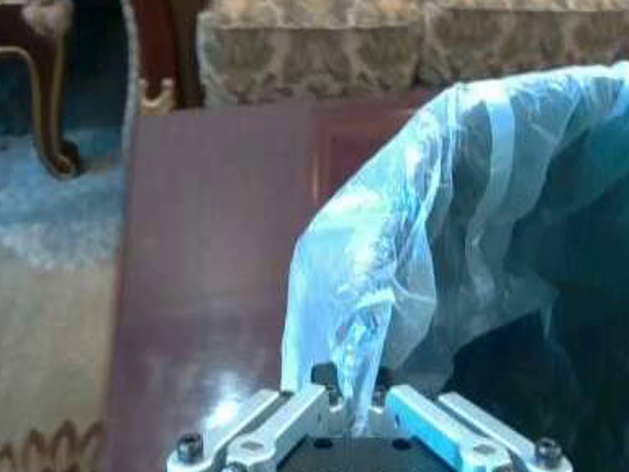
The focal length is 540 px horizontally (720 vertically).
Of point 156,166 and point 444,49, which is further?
point 444,49

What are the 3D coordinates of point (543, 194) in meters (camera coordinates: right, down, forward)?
(0.110, -0.016, 0.254)

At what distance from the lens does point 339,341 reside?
0.653ft

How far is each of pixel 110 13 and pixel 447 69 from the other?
813mm

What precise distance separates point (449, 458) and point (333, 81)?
115.5 centimetres

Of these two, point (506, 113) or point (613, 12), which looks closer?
point (506, 113)

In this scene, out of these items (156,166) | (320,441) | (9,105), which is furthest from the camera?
(9,105)

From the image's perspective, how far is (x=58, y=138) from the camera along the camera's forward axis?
4.530 ft

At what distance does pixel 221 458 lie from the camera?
14.1 centimetres

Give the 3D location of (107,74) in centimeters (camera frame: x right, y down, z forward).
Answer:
(-53.4, -31.4, 136.1)

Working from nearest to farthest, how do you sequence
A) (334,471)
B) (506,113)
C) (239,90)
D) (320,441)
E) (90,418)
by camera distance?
1. (334,471)
2. (320,441)
3. (506,113)
4. (90,418)
5. (239,90)

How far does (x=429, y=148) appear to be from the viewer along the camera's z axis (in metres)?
0.217

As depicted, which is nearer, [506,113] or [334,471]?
[334,471]

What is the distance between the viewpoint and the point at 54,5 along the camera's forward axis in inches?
44.96

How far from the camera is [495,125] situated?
22.7 centimetres

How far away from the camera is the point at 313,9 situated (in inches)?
46.83

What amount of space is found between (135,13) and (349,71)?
0.491 meters

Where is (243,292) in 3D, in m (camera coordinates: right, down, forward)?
(-0.084, 0.048, 0.633)

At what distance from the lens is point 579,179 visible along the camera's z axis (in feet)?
0.832

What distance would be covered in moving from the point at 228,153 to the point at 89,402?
578mm

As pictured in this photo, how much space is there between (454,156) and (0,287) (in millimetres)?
1316

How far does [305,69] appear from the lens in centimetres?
122.9

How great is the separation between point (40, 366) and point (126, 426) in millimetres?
746
